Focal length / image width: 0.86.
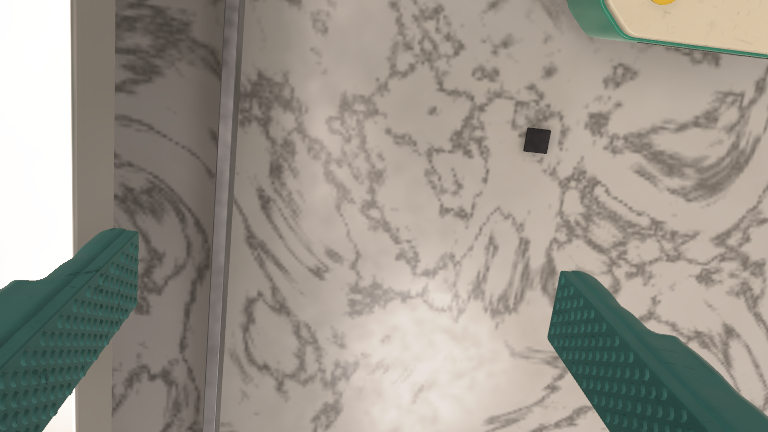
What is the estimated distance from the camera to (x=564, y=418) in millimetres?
1250

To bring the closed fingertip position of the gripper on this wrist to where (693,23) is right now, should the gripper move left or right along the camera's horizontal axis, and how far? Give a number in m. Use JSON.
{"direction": "right", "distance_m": 0.401}

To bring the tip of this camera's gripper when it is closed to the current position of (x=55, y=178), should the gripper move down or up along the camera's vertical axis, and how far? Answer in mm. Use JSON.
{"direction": "up", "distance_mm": 34}

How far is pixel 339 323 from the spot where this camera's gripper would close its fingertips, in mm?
975

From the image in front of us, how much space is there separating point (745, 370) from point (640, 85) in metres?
0.59

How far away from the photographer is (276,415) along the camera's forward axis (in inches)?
47.59

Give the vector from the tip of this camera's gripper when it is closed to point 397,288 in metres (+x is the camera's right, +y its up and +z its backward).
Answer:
(0.033, -0.104, -0.947)

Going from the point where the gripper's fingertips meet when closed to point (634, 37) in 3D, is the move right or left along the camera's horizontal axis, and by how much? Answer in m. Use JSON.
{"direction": "right", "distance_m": 0.331}

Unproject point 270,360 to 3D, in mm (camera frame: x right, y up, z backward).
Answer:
(-201, -256, -1177)

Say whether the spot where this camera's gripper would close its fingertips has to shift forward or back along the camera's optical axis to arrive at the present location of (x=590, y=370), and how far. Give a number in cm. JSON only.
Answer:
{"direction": "back", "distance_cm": 2.9}

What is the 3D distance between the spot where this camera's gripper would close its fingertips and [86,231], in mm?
98

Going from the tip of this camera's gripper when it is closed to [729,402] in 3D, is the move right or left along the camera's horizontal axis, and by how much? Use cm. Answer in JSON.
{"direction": "right", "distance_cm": 8.0}

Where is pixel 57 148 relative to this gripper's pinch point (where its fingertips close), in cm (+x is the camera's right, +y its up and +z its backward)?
(-9.5, 4.4, -0.7)

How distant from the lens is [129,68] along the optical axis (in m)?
1.02

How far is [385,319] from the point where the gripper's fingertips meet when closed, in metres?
0.97

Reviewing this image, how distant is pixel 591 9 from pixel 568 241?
42.0cm

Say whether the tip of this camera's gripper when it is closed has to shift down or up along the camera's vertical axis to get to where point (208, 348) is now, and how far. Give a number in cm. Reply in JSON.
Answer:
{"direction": "down", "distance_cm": 17.7}

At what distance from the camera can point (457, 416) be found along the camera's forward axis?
1.23 meters

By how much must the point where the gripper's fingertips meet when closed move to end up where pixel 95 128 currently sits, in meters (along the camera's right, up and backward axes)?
(-0.090, 0.052, -0.024)

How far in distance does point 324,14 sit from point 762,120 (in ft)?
2.44
